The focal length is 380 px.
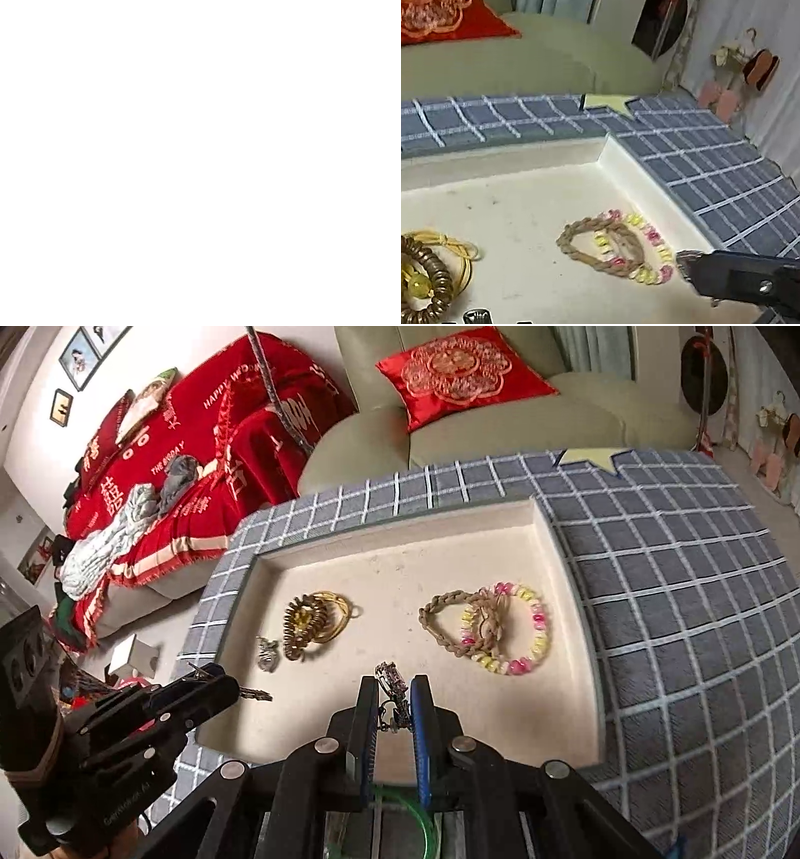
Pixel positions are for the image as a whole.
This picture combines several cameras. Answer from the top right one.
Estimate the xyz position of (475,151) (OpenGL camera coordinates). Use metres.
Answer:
(-0.091, 0.009, -0.272)

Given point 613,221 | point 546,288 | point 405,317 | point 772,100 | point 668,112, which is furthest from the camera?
point 772,100

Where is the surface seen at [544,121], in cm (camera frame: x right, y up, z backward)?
(-5.9, 4.4, -40.9)

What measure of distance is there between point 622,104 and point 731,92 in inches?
76.99

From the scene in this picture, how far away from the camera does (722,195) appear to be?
426 millimetres

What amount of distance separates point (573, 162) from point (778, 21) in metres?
2.252

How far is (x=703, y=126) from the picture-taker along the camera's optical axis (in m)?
0.581

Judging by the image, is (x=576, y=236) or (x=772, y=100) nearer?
(x=576, y=236)

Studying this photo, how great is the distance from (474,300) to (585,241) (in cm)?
9.7

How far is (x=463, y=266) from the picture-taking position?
0.692 feet

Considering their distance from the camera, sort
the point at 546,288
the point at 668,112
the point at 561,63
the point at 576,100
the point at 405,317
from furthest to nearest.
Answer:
the point at 561,63 > the point at 668,112 > the point at 576,100 > the point at 546,288 > the point at 405,317

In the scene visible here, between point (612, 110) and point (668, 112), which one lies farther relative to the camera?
point (668, 112)

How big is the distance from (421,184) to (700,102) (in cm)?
228.2

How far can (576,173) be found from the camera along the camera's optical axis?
0.342 metres

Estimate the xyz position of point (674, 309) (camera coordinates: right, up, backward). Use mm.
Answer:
(57, -101, -255)

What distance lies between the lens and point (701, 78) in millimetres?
2492

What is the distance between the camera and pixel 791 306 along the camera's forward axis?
0.126m

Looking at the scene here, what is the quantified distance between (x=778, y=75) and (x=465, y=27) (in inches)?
77.02

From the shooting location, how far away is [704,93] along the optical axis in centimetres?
234.8

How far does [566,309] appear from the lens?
0.716ft

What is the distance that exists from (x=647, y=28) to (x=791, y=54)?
0.978 meters

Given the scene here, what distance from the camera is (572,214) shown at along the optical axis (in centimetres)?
29.3

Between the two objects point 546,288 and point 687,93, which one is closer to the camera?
point 546,288
